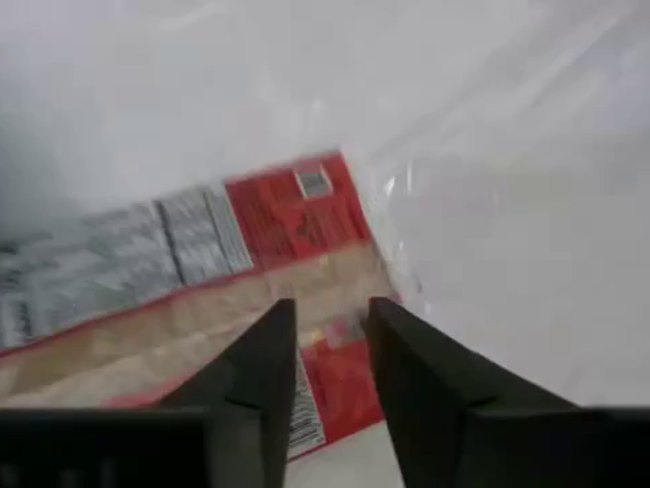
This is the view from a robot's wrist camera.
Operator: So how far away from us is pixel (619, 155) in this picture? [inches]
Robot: 9.2
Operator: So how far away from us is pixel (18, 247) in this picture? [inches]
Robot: 5.9
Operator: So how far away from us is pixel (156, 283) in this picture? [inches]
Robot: 5.9
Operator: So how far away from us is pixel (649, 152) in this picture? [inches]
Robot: 9.4
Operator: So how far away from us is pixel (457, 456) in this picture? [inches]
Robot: 2.4
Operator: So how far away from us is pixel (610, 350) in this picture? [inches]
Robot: 7.9
